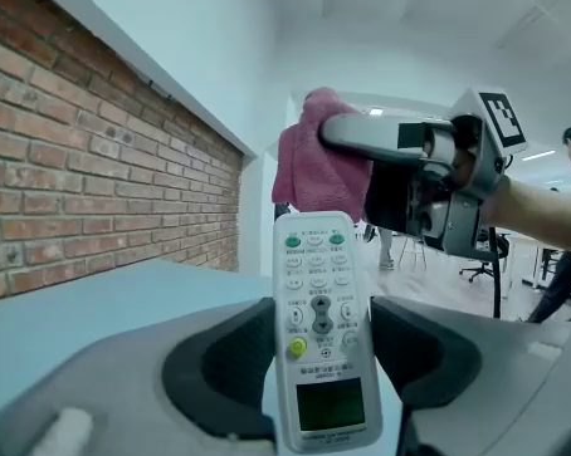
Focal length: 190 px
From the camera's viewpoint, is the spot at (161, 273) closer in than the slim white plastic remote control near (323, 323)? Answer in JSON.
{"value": false}
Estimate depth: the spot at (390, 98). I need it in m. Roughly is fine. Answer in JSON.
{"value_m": 1.38}
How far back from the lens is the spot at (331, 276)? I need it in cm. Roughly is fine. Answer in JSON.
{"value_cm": 9}
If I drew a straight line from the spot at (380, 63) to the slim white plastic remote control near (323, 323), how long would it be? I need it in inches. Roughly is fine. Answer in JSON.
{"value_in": 89}
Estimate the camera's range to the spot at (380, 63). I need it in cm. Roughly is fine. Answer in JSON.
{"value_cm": 130}
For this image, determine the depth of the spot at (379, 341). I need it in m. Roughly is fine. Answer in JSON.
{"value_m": 0.08}
